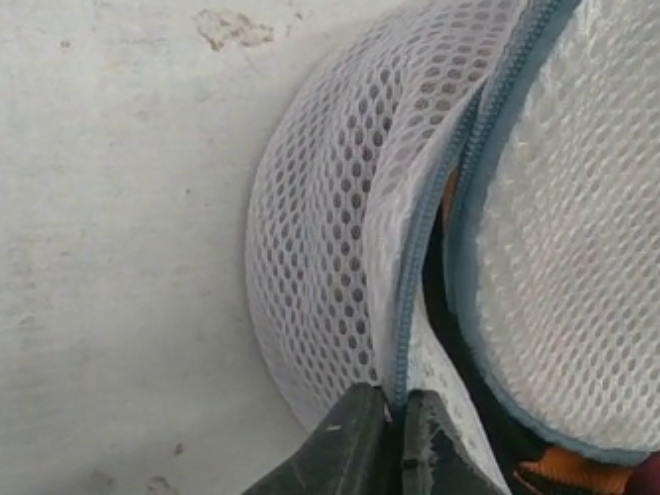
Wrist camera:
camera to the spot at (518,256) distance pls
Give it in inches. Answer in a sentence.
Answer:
The spot at (518,256) appears at a camera distance of 6in.
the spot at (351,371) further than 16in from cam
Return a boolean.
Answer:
False
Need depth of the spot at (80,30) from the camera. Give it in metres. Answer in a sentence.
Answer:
Seen from the camera, the spot at (80,30) lies at a depth of 0.22m.
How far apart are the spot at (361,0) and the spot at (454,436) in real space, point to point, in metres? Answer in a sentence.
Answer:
In the real scene, the spot at (361,0) and the spot at (454,436) are separated by 0.18m, point to point.
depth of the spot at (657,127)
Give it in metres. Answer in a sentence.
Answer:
The spot at (657,127) sits 0.15m from the camera.
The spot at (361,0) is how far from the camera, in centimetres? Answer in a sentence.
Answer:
From where the picture was taken, the spot at (361,0) is about 26cm away.
